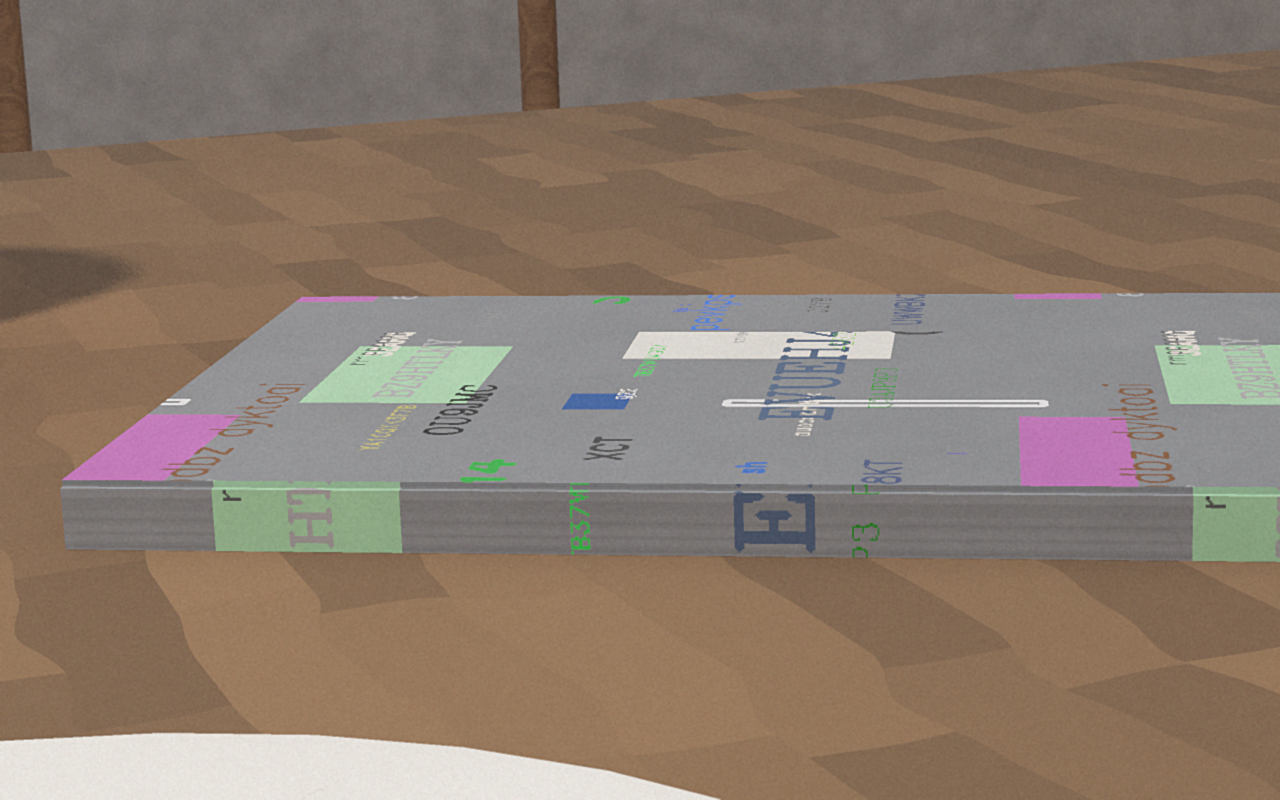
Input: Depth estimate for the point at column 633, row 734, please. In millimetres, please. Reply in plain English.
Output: Maybe 285 mm.
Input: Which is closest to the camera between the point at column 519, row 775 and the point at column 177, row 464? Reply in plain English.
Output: The nearer one is the point at column 519, row 775.
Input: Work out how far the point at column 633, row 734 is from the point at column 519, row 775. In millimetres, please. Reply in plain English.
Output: Somewhere around 56 mm.
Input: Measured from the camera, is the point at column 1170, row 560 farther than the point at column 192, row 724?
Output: yes
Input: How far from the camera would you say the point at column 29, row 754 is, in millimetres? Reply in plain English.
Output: Depth: 239 mm.
